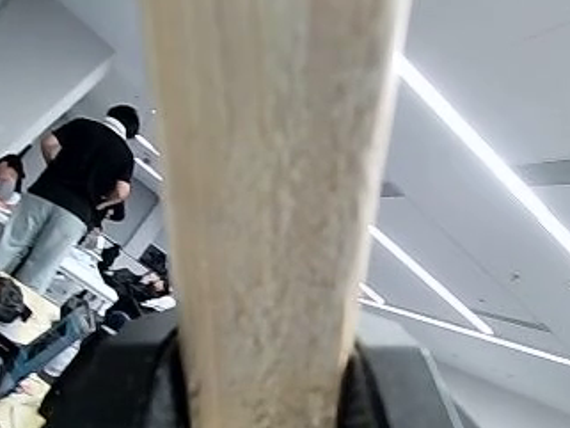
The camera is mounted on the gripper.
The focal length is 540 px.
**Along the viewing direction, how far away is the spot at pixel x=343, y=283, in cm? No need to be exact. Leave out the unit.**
7

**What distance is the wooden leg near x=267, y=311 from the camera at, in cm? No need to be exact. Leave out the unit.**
7

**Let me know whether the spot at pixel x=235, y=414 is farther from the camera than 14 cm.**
No.

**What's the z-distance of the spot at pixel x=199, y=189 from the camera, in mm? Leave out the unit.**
63

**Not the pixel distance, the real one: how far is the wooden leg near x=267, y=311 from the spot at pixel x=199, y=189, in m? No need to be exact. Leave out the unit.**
0.02

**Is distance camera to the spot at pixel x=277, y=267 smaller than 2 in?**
No.

